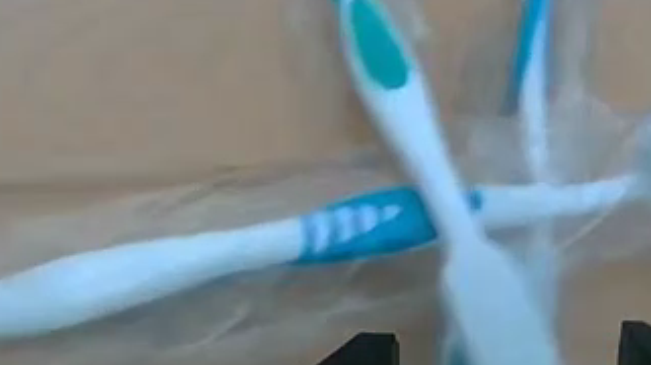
Query: If I'm looking through this camera, how far away is pixel (x=605, y=361) (cm)? A rough figure will do. Don't use digits.
Result: Thirteen centimetres
Query: Who's farther from the camera here, pixel (x=301, y=78) or pixel (x=15, y=357)?
Result: Pixel (x=301, y=78)
Query: If I'm looking through this camera, how far away is pixel (x=469, y=155) (cm)? A rough figure will do. Don't use digits.
Result: Fourteen centimetres
